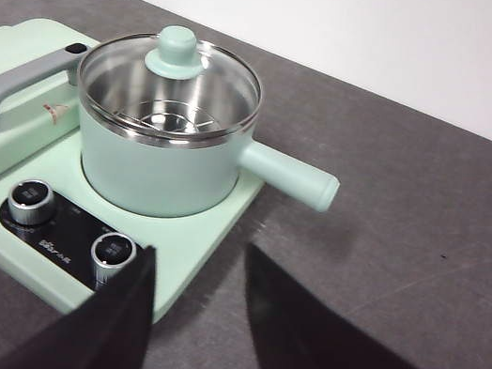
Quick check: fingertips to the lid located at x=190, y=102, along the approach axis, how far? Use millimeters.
roughly 296 millimeters
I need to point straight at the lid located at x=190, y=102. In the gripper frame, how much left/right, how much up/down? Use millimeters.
left by 9 millimeters and down by 27 millimeters
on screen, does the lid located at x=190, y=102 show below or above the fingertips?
above
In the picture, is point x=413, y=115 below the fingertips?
no
